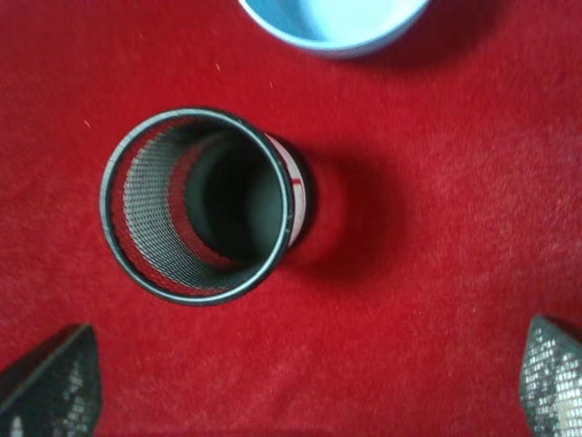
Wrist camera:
From the viewpoint of this photo, pixel (216, 248) is 33.3 centimetres away.
Pixel (189, 266) and pixel (109, 44) differ in depth, and the closer of them is pixel (189, 266).
Of pixel (557, 28) and pixel (33, 249), the camera is closer to pixel (557, 28).
In this image, the depth of pixel (458, 67) is roughly 31.1 centimetres.
Pixel (432, 167) appears at a camera distance of 31.6 centimetres.
